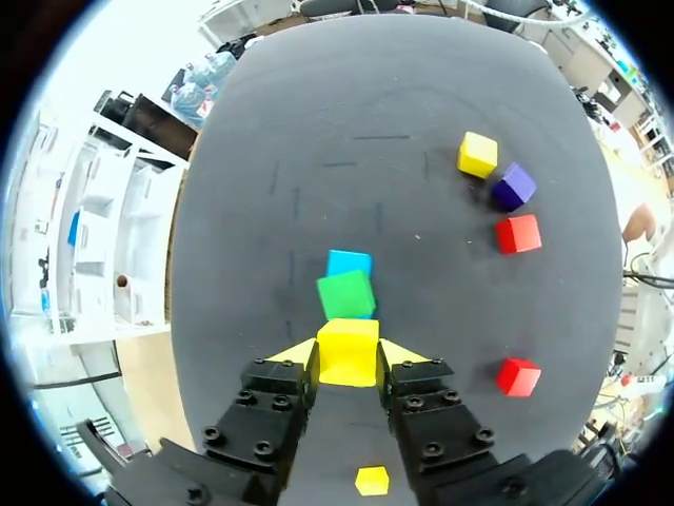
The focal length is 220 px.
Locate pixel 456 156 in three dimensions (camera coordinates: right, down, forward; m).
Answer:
(0.112, -0.104, 0.191)

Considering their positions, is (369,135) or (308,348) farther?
(369,135)

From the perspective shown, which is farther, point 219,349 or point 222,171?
point 222,171

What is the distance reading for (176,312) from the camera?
24.7 cm

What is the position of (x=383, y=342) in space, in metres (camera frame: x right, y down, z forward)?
(0.018, 0.042, 0.104)

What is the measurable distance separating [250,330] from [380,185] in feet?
0.67

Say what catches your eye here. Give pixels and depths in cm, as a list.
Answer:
- green cube (347,294): 14.1 cm
- blue cube (348,263): 17.5 cm

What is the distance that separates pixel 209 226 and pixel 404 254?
238 millimetres

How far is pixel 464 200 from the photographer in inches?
7.31

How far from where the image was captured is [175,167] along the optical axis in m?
1.05

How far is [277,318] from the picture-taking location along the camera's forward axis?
21.3 cm

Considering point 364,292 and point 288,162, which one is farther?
point 288,162

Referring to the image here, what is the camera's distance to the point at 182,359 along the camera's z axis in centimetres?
24.0

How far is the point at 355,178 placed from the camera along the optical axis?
21.0cm

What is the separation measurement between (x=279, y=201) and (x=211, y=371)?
23.8 cm

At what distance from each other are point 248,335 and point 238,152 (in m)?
0.23

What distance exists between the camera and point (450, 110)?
19.5 centimetres

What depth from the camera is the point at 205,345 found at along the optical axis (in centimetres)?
23.1
